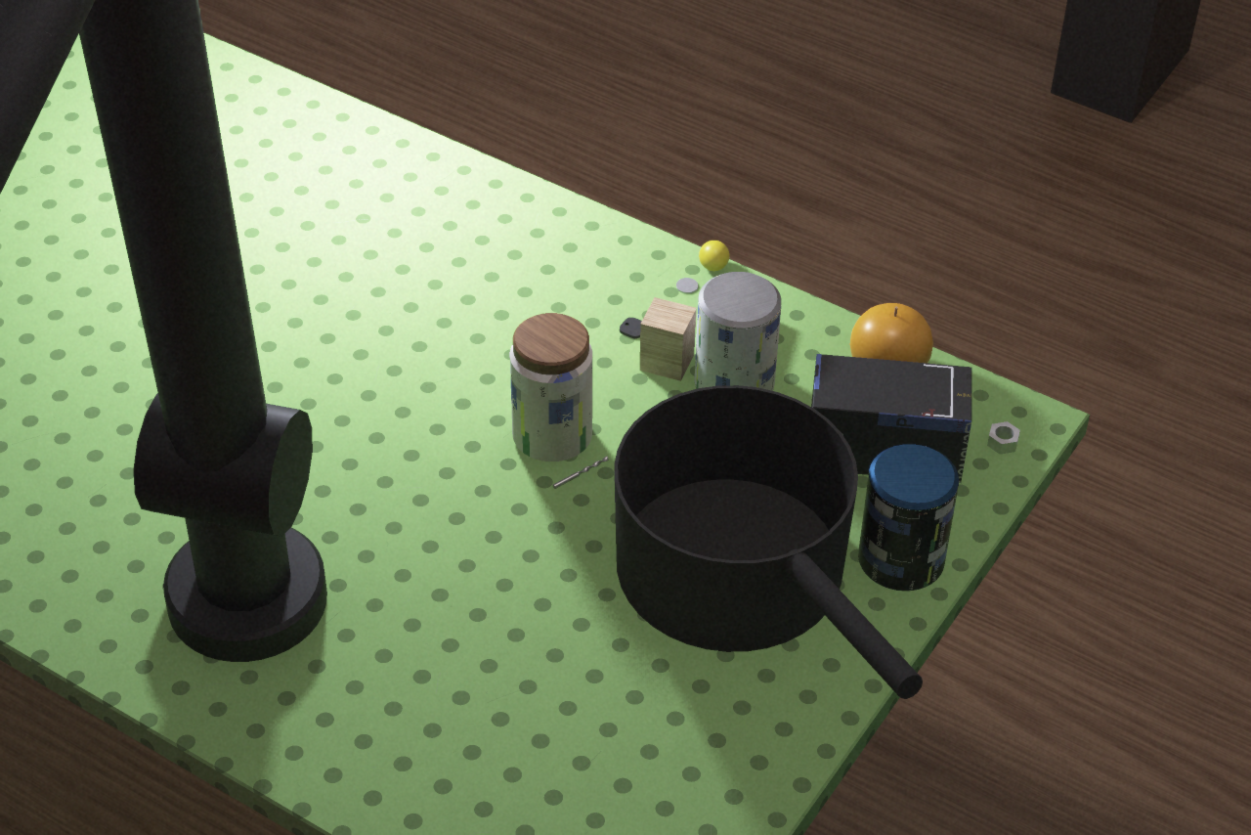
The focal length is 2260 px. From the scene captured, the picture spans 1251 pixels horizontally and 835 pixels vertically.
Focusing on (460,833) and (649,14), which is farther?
(649,14)

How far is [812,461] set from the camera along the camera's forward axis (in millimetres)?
1933

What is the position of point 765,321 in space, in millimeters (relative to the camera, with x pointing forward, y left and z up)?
(1986, -124, 85)

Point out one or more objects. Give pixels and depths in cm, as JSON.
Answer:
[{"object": "pot", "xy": [741, 506], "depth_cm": 197.0}, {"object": "coin", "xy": [687, 285], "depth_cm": 217.4}]

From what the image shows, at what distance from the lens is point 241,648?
1.830 meters

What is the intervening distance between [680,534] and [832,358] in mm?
210

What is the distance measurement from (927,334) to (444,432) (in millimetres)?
447

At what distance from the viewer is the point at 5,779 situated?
8.366 feet

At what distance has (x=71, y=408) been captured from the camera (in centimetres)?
204.9

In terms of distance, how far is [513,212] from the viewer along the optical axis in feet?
7.380

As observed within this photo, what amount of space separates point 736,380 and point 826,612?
34.4 centimetres

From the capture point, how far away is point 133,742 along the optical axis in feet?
8.492

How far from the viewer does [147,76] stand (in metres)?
1.436

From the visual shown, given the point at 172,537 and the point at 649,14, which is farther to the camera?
the point at 649,14

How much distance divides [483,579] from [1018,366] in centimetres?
132.2

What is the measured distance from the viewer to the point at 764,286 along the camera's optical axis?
201.3cm

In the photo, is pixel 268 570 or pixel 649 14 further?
pixel 649 14

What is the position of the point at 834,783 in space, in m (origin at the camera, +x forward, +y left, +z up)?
(1.790, -0.166, -0.291)
